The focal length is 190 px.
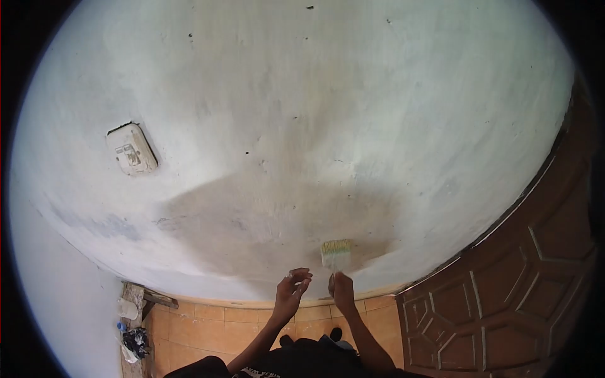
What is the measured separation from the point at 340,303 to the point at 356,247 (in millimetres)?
157

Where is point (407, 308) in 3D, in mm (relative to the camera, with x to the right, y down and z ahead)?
(778, 869, 1173)

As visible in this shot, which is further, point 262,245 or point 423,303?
point 423,303

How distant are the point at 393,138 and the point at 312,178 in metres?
0.125

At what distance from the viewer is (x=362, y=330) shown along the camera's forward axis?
406 mm

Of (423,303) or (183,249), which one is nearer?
(183,249)

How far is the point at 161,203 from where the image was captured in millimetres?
280

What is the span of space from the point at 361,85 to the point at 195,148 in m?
0.204

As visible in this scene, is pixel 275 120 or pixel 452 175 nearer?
pixel 275 120

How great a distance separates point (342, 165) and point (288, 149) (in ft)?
0.255

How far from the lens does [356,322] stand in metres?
0.418

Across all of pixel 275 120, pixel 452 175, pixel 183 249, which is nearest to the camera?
pixel 275 120

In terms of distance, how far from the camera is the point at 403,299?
1264 millimetres

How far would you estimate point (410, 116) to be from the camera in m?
0.202

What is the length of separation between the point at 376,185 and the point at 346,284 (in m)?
0.299

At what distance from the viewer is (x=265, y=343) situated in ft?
1.186

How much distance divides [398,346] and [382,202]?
5.155ft

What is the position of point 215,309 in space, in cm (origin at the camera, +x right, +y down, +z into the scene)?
(-80.0, 99.1, 133.9)

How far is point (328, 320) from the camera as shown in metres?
1.319

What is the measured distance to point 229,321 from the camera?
1260 millimetres

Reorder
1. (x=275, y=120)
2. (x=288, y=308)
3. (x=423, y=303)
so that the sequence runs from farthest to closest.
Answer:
(x=423, y=303) → (x=288, y=308) → (x=275, y=120)

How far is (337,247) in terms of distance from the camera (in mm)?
438

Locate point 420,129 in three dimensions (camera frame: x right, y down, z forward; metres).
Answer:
(0.152, -0.089, 0.217)
